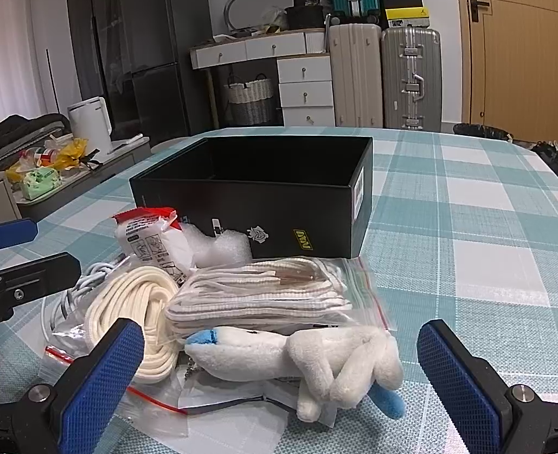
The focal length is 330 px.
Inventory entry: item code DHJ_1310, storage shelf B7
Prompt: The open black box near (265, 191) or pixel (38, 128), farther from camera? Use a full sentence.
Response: Given the open black box near (265, 191) and pixel (38, 128), the farther one from the lens is pixel (38, 128).

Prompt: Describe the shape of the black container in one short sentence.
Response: The black container is rectangular with an open top.

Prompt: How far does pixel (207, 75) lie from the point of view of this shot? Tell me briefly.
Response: In camera coordinates, pixel (207, 75) has a depth of 2232 mm.

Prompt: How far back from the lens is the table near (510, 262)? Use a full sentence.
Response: The camera sees the table near (510, 262) at a depth of 220 mm.

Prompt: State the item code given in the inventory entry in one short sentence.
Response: The item code is DHJ_1310.

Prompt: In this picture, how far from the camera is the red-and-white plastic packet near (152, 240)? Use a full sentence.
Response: The photo places the red-and-white plastic packet near (152, 240) at a depth of 207 mm.

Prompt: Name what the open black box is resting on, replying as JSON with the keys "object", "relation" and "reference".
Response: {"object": "open black box", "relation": "on", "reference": "table with a checked tablecloth"}

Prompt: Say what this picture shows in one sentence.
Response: A gripper's fingers frame a checked tablecloth holding an open black box, bundles of white cord, a soft white-and-blue toy and some plastic packaging, with suitcases and furniture behind.

